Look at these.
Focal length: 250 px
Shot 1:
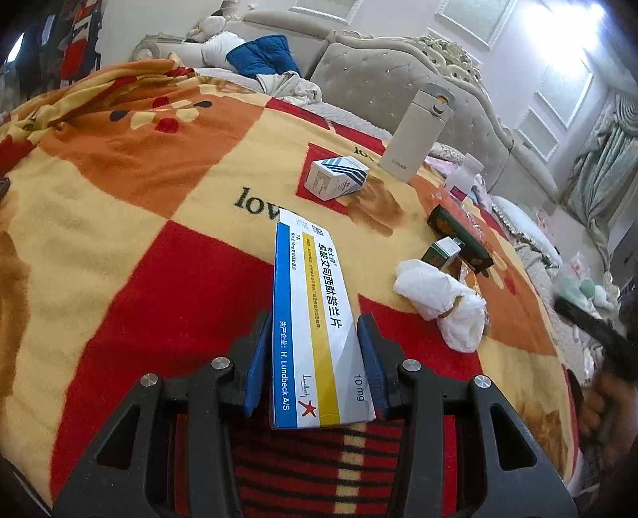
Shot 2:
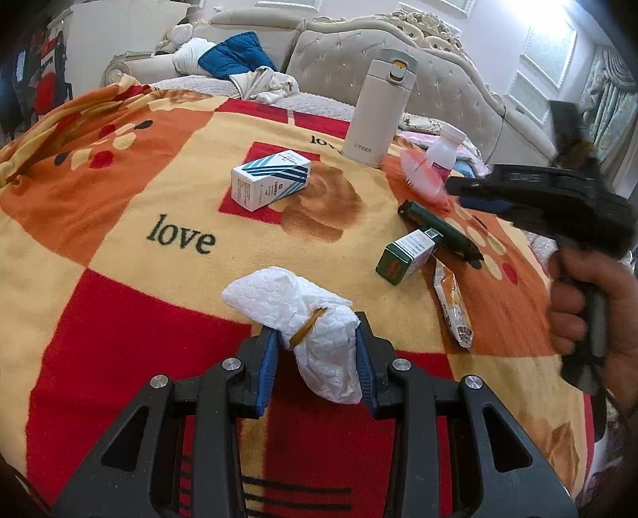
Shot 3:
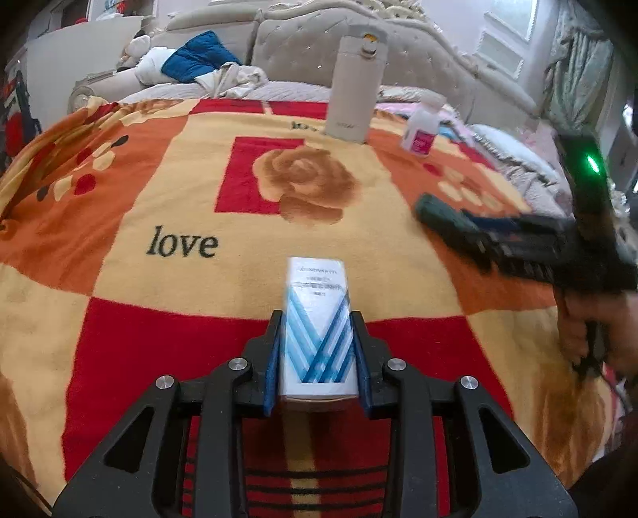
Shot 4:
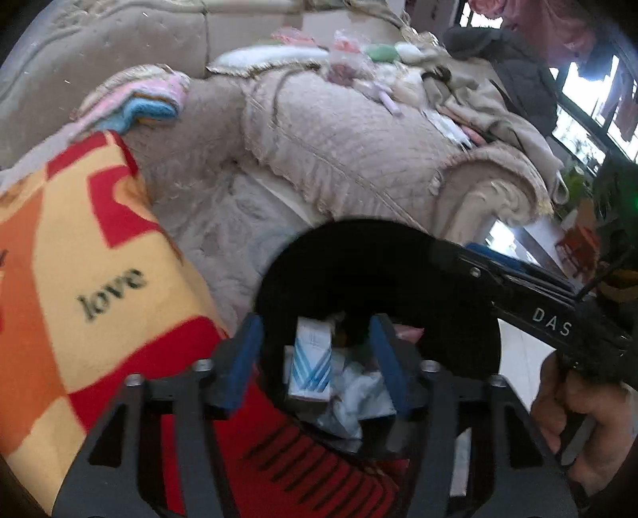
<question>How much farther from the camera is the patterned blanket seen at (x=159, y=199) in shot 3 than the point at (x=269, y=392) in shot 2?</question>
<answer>0.098 m</answer>
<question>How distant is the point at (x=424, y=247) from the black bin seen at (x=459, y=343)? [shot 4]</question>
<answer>0.103 m</answer>
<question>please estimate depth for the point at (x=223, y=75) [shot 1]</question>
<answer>1.007 m</answer>
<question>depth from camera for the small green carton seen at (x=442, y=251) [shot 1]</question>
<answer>0.208 m</answer>
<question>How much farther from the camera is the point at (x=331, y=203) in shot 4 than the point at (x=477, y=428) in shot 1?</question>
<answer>0.743 m</answer>
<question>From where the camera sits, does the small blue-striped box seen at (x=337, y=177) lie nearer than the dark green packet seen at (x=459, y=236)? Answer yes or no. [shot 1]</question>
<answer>yes</answer>
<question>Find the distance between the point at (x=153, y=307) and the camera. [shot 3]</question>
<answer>0.118 m</answer>
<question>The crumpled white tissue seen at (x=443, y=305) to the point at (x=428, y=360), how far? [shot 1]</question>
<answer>0.039 m</answer>
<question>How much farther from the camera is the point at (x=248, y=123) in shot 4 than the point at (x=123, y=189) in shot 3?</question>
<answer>0.722 m</answer>
